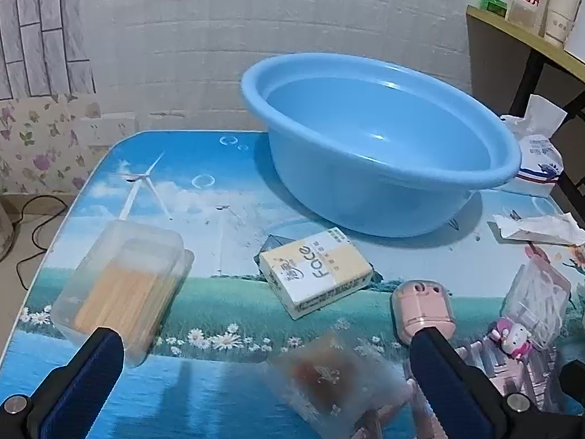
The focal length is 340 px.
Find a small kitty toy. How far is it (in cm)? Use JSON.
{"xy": [512, 337], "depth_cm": 18.6}
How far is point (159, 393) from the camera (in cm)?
17.3
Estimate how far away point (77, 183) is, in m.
0.953
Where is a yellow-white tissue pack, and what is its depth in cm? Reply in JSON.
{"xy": [315, 271], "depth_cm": 21.6}
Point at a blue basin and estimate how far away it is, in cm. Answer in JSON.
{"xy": [378, 144], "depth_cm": 37.3}
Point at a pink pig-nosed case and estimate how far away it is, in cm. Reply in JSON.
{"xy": [423, 307], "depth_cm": 19.3}
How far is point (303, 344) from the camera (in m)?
0.203
